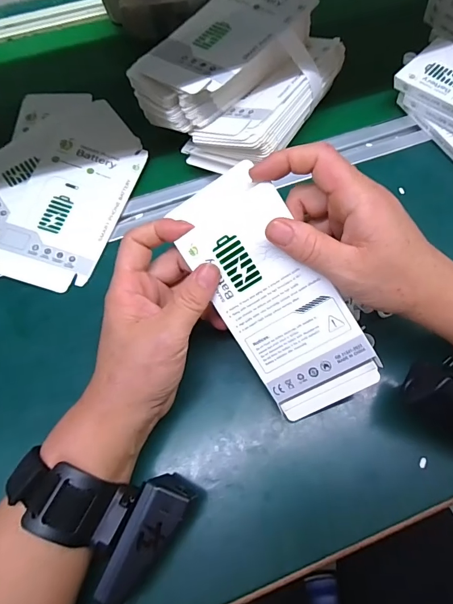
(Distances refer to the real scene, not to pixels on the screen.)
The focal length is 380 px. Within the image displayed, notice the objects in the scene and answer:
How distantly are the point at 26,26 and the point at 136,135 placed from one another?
0.933 feet

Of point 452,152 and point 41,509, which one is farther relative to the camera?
point 452,152

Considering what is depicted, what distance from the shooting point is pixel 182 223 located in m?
0.259

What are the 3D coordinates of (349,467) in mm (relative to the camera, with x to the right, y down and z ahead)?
(91, 121, 274)

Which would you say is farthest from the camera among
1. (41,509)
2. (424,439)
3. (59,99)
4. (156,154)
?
(59,99)

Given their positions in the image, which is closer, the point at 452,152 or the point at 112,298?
the point at 112,298

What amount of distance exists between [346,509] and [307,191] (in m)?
0.223

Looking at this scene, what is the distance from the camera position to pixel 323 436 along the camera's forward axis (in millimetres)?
283

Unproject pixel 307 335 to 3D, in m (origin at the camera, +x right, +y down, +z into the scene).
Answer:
(0.055, 0.022, 0.248)

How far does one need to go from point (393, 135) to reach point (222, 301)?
11.17 inches

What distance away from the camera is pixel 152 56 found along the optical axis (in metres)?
0.347

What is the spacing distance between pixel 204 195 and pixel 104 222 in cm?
14.4

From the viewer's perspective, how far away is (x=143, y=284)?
262 millimetres

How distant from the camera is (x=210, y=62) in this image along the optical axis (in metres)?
0.321

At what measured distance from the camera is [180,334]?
0.241m

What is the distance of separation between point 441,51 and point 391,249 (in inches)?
11.89

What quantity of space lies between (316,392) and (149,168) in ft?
0.892

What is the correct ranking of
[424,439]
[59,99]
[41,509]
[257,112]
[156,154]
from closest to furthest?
[41,509] < [424,439] < [257,112] < [156,154] < [59,99]

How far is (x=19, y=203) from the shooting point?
1.217 feet

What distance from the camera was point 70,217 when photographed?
0.367 m

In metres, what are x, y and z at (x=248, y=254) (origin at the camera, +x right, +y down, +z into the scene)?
(0.016, -0.032, 0.249)

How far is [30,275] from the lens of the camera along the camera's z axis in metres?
0.354

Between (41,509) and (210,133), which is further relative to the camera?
(210,133)
